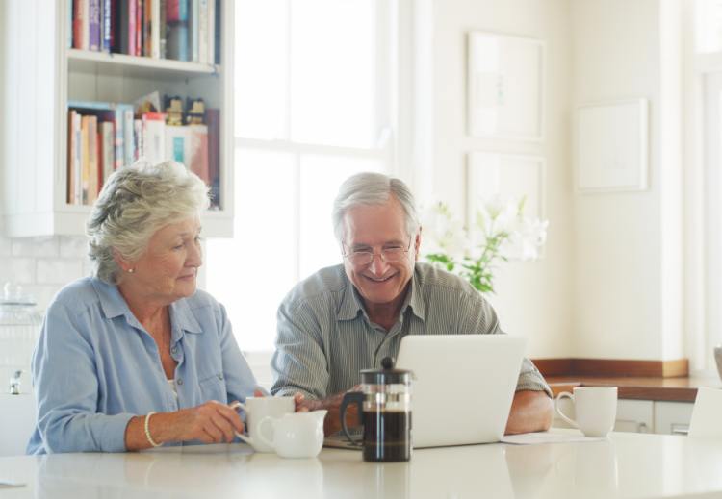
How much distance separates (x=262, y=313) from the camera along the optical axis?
4.67m

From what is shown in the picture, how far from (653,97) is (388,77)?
1.21 meters

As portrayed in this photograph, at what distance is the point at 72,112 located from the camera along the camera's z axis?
375cm

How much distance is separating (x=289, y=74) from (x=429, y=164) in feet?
2.43

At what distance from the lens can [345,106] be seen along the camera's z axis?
4.99 m

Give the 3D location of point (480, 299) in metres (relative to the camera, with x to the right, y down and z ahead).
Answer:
(0.31, 0.13, 3.05)

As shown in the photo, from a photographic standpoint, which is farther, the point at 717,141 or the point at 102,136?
the point at 717,141

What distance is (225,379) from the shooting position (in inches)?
118

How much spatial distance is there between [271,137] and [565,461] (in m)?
2.75

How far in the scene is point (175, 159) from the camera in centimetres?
402

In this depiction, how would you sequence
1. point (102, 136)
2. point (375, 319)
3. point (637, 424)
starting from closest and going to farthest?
point (375, 319)
point (102, 136)
point (637, 424)

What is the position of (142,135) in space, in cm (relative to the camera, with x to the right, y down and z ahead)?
(-73, -38, 391)

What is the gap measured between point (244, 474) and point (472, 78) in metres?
3.39

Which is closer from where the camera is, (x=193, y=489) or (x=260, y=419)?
(x=193, y=489)

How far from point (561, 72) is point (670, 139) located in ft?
2.06

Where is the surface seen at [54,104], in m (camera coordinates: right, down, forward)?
(-0.97, -0.46, 3.69)

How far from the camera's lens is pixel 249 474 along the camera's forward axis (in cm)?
206

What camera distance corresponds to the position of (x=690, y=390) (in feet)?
14.4

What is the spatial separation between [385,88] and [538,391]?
2523mm

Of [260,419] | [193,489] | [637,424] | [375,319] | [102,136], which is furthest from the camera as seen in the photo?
[637,424]

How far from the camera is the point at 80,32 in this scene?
148 inches

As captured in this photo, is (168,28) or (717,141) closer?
(168,28)

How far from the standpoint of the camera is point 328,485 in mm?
1912
